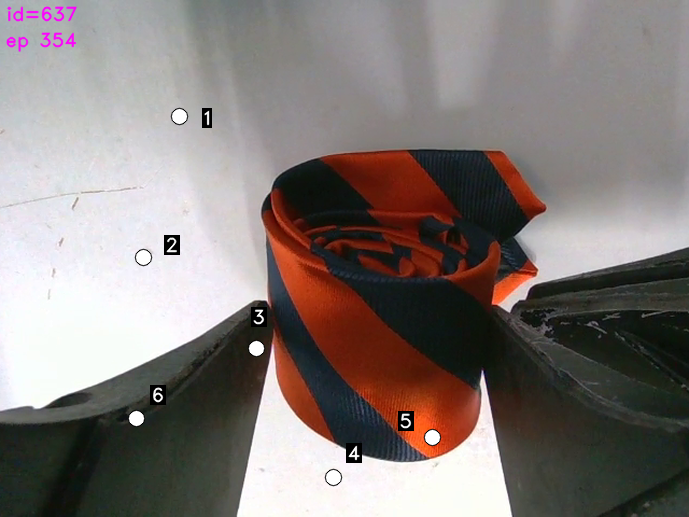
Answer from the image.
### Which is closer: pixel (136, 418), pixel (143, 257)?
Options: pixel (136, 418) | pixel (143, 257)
pixel (136, 418)

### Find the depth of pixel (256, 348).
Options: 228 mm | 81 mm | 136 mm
136 mm

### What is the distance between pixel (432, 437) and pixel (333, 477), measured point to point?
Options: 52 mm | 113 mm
113 mm

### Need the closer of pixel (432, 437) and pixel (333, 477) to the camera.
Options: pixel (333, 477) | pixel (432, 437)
pixel (432, 437)

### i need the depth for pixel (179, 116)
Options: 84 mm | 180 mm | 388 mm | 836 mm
180 mm

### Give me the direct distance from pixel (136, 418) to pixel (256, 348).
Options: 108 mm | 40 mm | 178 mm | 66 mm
66 mm

